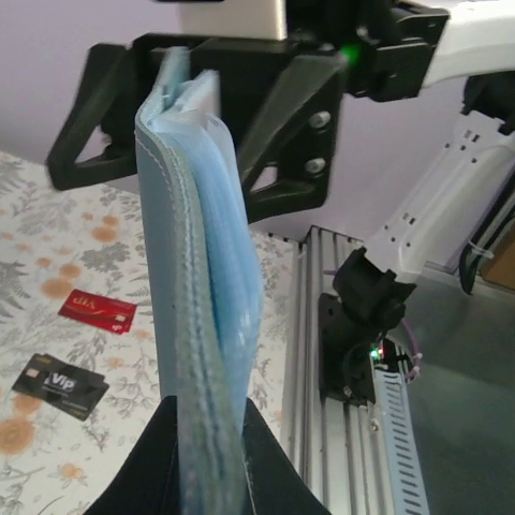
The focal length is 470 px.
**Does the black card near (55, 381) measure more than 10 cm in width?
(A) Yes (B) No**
B

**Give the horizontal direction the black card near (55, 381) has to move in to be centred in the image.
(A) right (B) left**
A

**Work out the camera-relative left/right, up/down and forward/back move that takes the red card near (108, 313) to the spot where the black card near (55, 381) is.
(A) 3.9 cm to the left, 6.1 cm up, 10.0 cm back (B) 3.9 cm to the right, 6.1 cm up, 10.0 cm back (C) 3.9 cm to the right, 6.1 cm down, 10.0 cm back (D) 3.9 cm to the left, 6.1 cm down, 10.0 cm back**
D

